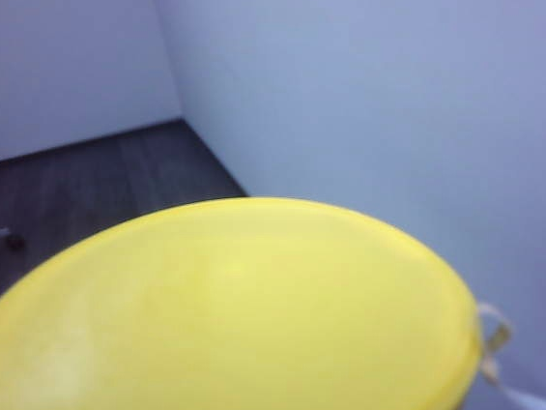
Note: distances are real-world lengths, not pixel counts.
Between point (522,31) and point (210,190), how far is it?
I'd say 5.2 feet.

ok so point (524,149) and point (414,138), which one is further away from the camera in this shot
The more distant is point (414,138).

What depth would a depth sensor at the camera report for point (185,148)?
It's 8.0 feet away.

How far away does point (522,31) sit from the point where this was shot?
Roughly 1.7 feet.

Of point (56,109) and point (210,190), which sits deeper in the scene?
The farther one is point (56,109).

